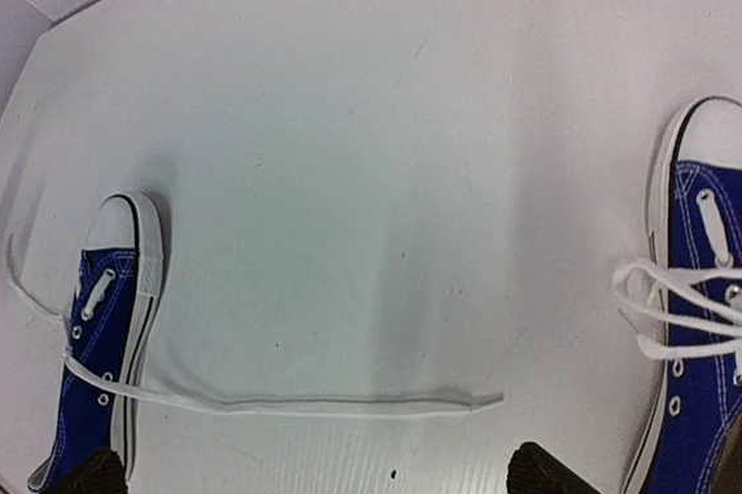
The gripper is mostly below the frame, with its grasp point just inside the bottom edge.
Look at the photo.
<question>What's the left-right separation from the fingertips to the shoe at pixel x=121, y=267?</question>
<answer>My estimate is 148 millimetres left.</answer>
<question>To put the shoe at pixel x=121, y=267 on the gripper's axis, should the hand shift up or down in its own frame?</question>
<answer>It's down.</answer>
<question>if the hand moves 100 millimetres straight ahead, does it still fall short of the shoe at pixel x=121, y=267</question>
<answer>Yes.</answer>
